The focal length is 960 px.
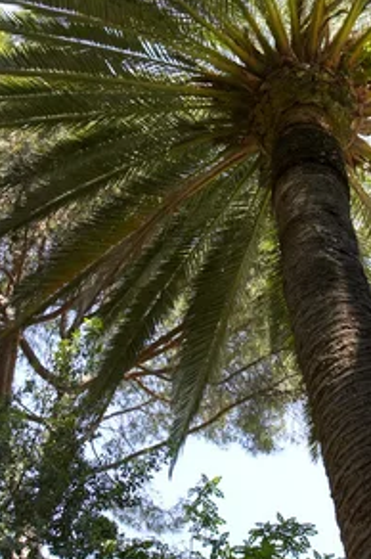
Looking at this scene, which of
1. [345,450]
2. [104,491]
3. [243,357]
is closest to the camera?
[345,450]

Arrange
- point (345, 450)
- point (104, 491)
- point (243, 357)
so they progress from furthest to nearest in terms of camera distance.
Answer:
point (243, 357), point (104, 491), point (345, 450)

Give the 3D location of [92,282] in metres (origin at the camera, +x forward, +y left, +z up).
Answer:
(13.32, 1.27, -0.03)

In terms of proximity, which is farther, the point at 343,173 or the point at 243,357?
the point at 243,357

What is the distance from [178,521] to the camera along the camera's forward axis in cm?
1082

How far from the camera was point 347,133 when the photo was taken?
807 centimetres

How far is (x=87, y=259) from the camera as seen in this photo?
28.1 feet

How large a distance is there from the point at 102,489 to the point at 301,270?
3.51 metres

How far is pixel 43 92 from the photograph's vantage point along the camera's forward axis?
8.85 meters

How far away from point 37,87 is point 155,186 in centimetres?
146

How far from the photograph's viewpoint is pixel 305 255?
242 inches

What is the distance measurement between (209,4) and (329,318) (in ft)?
12.2

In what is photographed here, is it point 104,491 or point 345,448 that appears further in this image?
point 104,491

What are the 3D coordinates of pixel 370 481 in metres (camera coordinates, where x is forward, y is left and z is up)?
(4.58, -0.87, -0.95)

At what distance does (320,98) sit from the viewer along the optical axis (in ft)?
26.0

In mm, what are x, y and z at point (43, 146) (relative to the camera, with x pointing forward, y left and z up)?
(12630, 1868, 1749)

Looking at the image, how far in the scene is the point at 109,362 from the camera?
8769mm

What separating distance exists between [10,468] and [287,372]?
6453 mm

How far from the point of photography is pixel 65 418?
8650mm

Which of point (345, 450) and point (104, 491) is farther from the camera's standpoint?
point (104, 491)

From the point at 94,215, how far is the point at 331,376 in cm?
402

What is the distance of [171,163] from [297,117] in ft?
5.72

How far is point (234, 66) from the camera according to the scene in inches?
332
